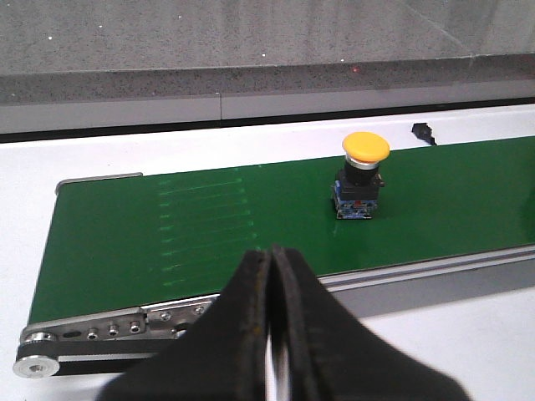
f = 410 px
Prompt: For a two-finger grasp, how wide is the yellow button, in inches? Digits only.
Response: 1.4

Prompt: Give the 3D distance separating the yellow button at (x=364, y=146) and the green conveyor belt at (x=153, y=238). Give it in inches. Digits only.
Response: 7.5

